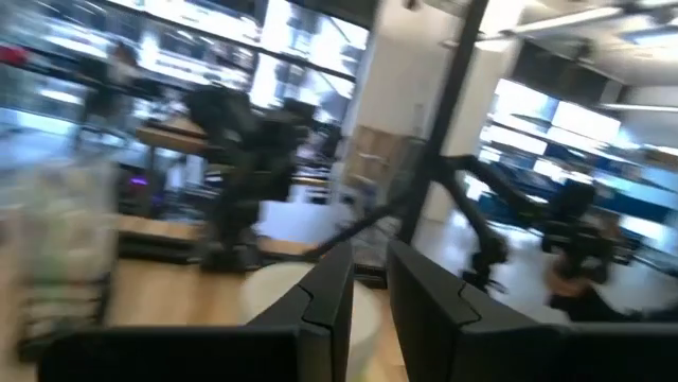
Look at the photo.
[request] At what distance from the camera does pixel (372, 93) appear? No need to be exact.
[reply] It's roughly 445 cm from the lens.
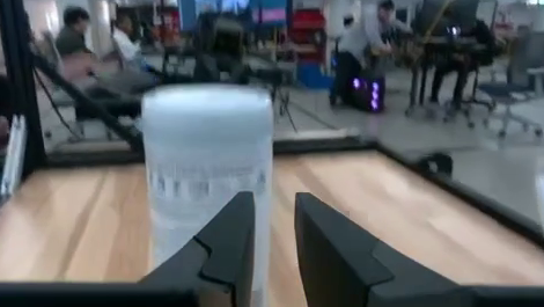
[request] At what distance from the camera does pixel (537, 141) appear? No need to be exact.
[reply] It's roughly 403 cm from the lens.
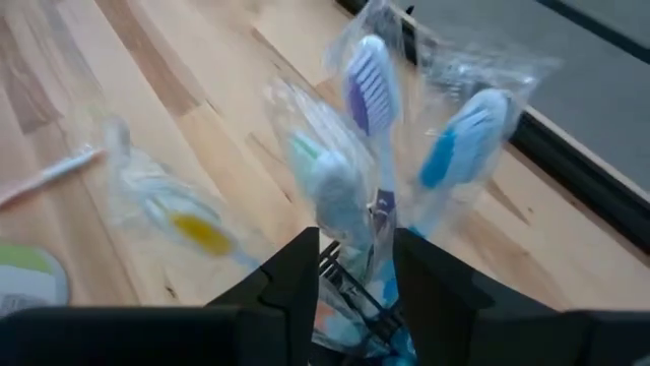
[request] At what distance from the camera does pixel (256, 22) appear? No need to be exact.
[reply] It's roughly 38 cm from the lens.
